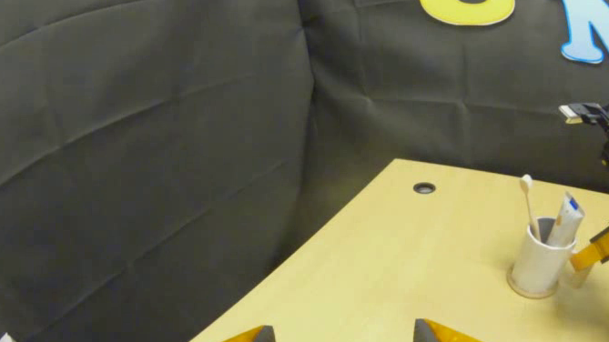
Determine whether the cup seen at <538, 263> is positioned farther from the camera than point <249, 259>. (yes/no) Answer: no
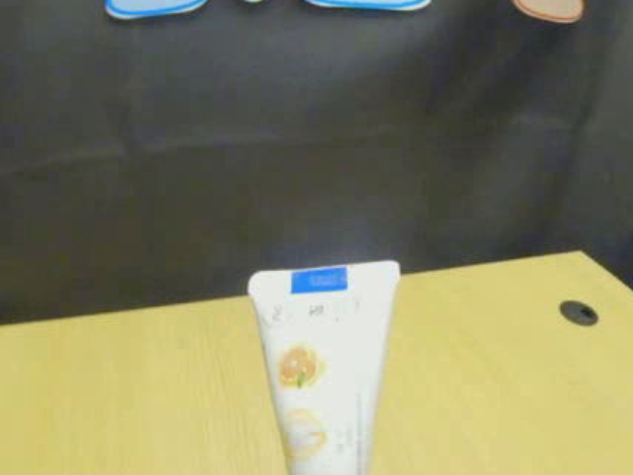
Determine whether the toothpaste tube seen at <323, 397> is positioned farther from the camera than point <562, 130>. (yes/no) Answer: no
